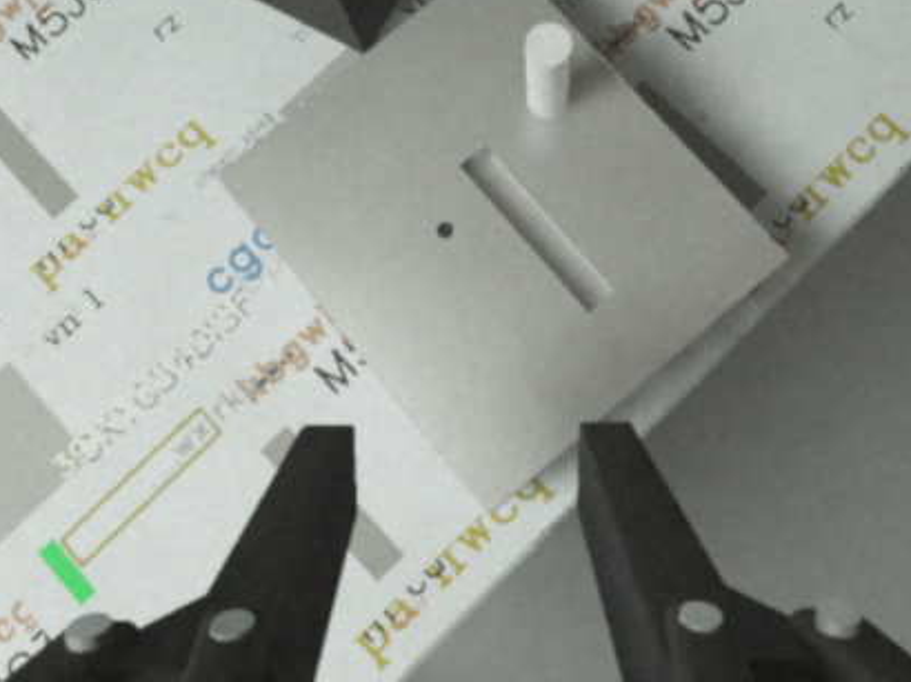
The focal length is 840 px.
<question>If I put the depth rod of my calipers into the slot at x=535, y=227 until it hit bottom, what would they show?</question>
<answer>roughly 0.7 cm</answer>
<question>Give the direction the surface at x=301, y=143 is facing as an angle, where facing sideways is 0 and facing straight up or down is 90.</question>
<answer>roughly 90 deg</answer>
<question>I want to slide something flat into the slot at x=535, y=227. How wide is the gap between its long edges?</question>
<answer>roughly 0.9 cm</answer>
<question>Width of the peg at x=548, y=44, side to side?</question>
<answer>roughly 1.1 cm</answer>
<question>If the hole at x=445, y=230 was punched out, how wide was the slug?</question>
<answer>roughly 0.5 cm</answer>
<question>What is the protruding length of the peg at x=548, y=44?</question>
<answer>roughly 3.4 cm</answer>
